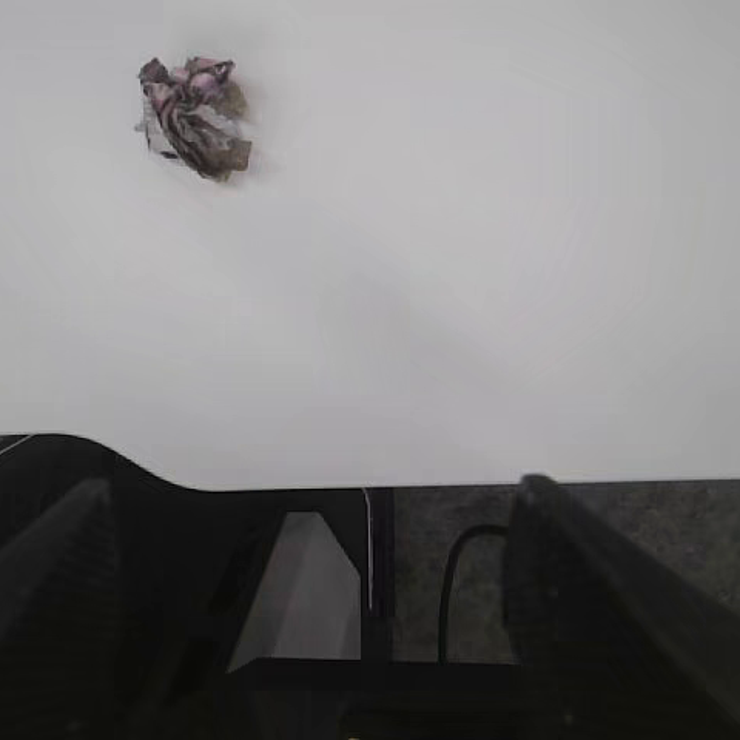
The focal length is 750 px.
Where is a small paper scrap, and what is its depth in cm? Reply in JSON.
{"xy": [193, 104], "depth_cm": 26.4}
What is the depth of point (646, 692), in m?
0.074
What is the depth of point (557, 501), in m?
0.105
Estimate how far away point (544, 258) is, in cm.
27.5
